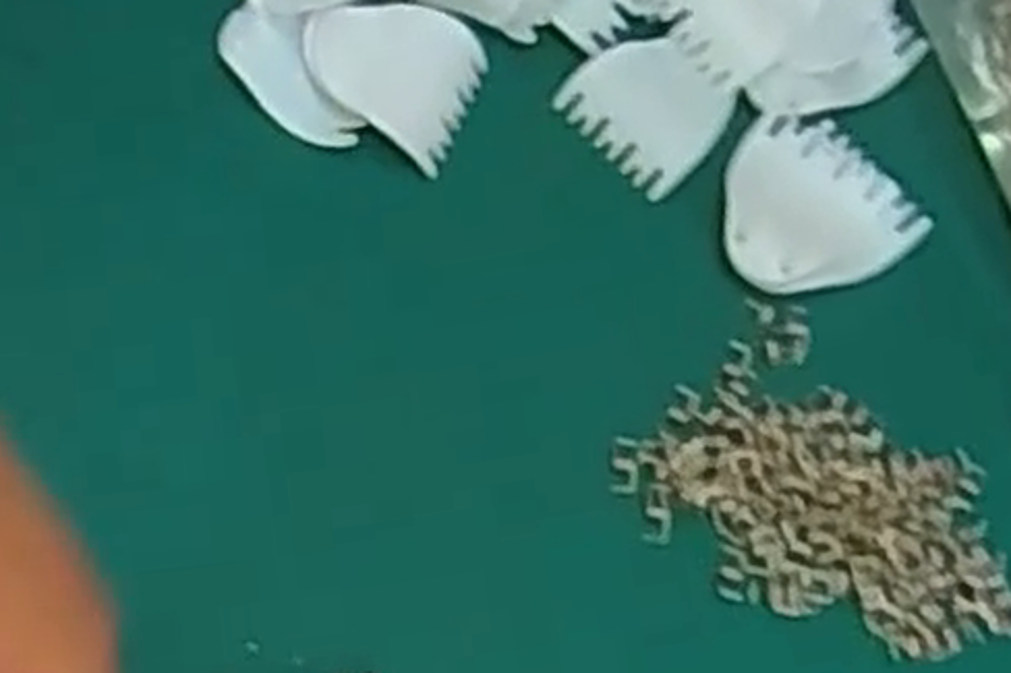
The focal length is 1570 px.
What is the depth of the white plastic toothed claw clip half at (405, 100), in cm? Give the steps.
Opposite edges: (311, 13), (459, 126)
Actual size: about 5.0 cm
Size in pixels = sqrt((459 - 311)^2 + (126 - 13)^2) = 186 px
Distance from the camera = focal length * actual size / size in pixels = 1570 * 5.0 / 186 = 42.2 cm
